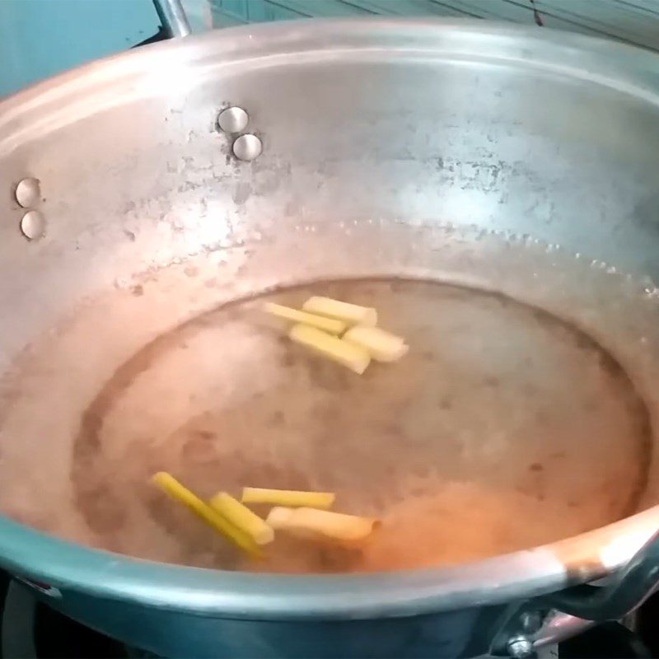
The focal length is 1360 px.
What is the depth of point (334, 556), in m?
0.740
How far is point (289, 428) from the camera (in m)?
0.831
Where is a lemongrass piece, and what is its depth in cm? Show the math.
Pixel: (321, 524)
Endpoints: (268, 517), (372, 530)
Size in the image = √((372 - 268)² + (530 - 517)²) = 105 px
Real size ≈ 5.8 cm
Depth = focal length × real size / size in the image = 1360 × 5.8 / 105 = 75.1 cm
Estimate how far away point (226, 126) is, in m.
0.924
